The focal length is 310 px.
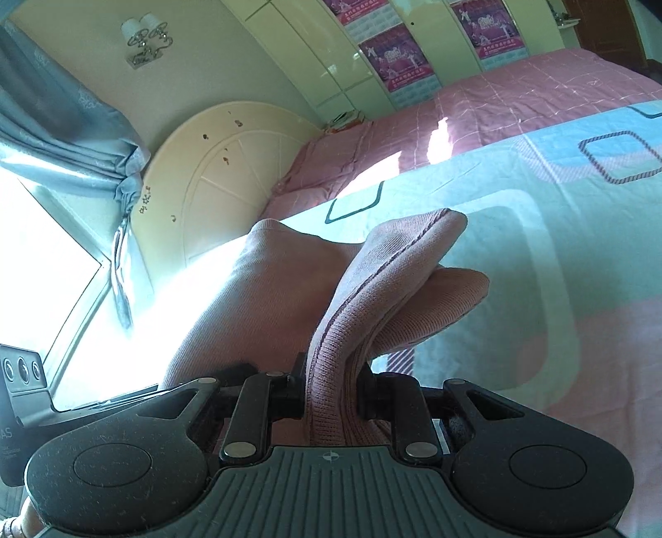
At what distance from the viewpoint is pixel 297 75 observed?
2.02 m

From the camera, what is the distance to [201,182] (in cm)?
122.1

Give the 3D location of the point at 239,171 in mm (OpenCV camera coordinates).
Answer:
(-459, -577, 1417)

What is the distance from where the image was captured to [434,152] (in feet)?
3.34

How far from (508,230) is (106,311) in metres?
1.12

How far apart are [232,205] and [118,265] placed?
62.4 centimetres

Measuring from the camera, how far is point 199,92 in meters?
1.32

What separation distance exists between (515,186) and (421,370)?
0.25m

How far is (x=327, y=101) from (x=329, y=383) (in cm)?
256.4

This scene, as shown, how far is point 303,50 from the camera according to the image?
72.13 inches

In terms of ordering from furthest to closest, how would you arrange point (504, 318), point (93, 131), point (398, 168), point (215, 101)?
1. point (215, 101)
2. point (398, 168)
3. point (93, 131)
4. point (504, 318)

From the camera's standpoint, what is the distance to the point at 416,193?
16.44 inches

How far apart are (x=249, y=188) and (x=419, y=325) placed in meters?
1.50

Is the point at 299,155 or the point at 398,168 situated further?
the point at 299,155

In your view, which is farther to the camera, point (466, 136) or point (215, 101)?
point (215, 101)

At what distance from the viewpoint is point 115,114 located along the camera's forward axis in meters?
0.78

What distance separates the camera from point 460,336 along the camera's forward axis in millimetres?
244

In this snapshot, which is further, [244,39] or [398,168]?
[244,39]

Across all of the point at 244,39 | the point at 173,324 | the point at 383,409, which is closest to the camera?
the point at 383,409

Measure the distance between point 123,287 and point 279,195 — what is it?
0.93 meters

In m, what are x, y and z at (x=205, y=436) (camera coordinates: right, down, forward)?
(-0.033, 0.039, 0.070)

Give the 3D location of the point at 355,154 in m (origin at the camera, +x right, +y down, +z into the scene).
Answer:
(0.128, -0.707, 1.538)

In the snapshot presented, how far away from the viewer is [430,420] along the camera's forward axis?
68 mm
